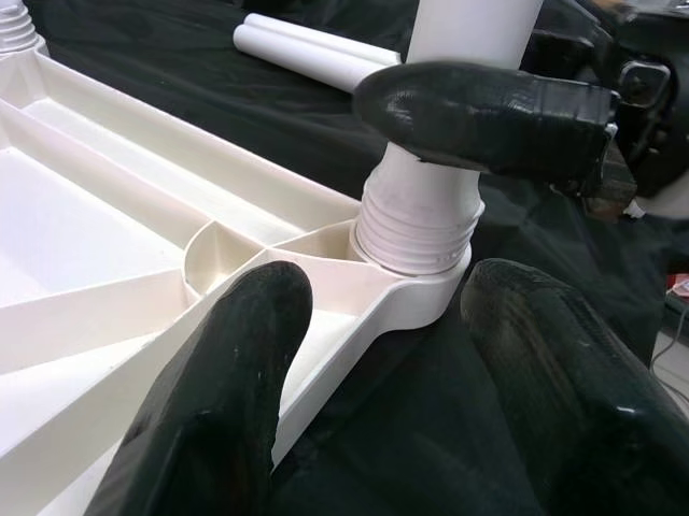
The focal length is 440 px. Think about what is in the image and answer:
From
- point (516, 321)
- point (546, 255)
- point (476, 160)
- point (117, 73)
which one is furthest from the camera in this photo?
point (117, 73)

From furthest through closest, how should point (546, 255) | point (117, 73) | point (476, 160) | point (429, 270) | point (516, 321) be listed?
1. point (117, 73)
2. point (546, 255)
3. point (429, 270)
4. point (476, 160)
5. point (516, 321)

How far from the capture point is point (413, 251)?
0.592ft

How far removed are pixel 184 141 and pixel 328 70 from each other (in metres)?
0.167

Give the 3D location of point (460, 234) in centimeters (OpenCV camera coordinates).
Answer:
(4.6, -0.9, 18.1)

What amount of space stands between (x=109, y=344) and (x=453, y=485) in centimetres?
14.9

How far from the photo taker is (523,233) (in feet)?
0.916

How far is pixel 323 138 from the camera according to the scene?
32.7 cm

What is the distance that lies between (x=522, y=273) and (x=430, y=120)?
0.155 ft

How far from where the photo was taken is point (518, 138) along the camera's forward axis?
4.17 inches

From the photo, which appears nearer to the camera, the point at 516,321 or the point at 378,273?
the point at 516,321

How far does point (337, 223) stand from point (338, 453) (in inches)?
4.13

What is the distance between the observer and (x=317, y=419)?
184mm

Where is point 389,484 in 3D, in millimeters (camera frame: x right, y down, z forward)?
(15, 88, 169)

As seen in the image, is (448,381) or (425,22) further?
(448,381)

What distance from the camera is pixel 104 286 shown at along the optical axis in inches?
6.63

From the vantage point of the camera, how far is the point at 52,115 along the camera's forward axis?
0.319 metres

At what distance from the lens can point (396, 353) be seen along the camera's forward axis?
0.694 ft

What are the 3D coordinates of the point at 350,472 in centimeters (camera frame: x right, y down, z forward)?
(0.0, 8.4, 17.0)

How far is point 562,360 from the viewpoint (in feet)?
0.208

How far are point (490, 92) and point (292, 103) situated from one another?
11.89 inches

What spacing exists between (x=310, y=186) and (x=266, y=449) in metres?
0.171
